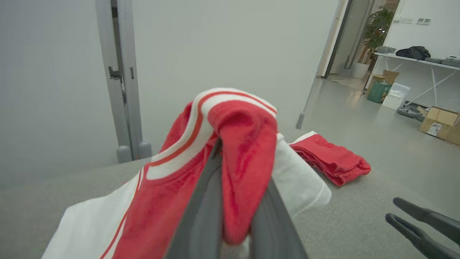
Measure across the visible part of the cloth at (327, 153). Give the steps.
True size ≈ 15.6 cm
Endpoints: (303, 135), (357, 177)
Size in the image = √((357 - 303)² + (177 - 135)²) = 68 px
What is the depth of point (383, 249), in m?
0.25
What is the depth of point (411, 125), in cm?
202.2
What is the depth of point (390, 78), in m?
2.71
